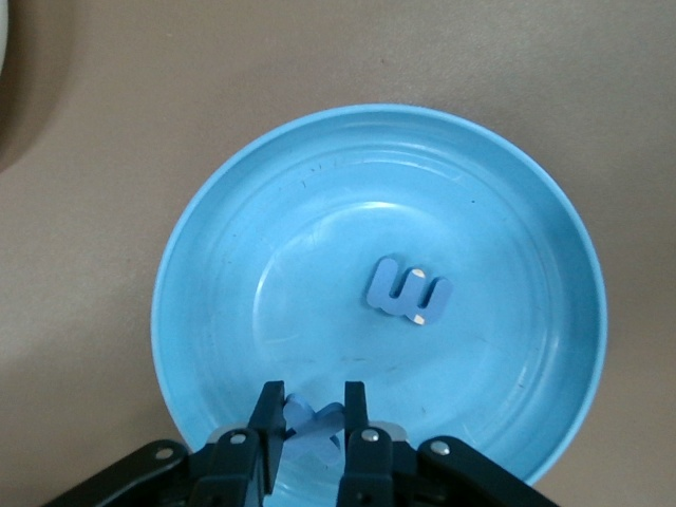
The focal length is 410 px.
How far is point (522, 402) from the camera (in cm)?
19.5
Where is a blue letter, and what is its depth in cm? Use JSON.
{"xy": [314, 429], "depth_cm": 14.5}
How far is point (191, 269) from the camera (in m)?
0.181
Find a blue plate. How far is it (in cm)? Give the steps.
Position in the image: (212, 255)
Edges: (161, 262), (606, 309)
Size in pixels = √((606 − 161)² + (309 − 262)²) = 447 px
True size ≈ 19.1 cm
Depth = focal length × true size / size in pixels = 410 × 19.1 / 447 = 17.5 cm
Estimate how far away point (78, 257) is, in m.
0.200
